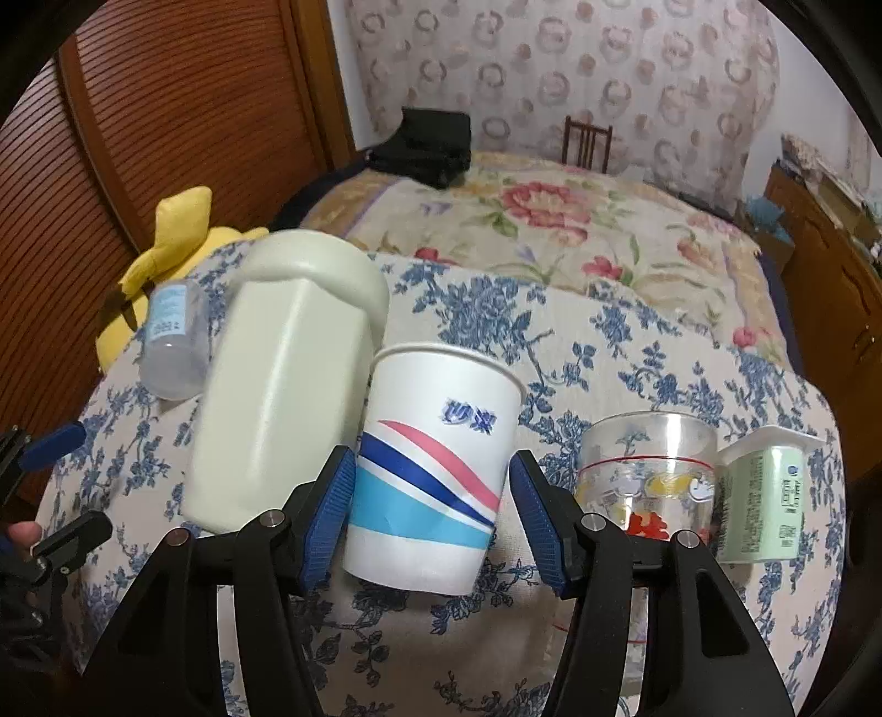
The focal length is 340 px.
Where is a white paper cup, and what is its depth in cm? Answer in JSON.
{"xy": [436, 449], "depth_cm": 10.7}
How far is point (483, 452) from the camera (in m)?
0.113
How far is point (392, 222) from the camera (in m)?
0.756
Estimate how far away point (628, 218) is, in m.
0.761
